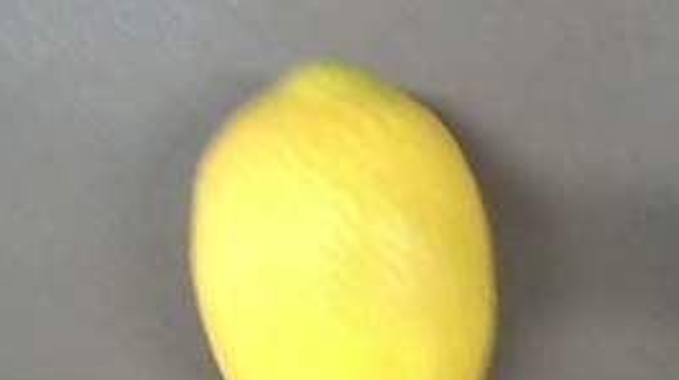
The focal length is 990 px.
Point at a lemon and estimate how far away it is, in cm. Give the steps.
Location: (340, 233)
Endpoints: (192, 271), (493, 271)
Apparent size = 493 - 192 = 301 px
Actual size ≈ 6.0 cm
Depth = focal length × actual size / apparent size = 990 × 6.0 / 301 = 19.7 cm
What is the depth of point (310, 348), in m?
0.189
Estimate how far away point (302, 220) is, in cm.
18.5
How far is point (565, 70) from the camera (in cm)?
23.4
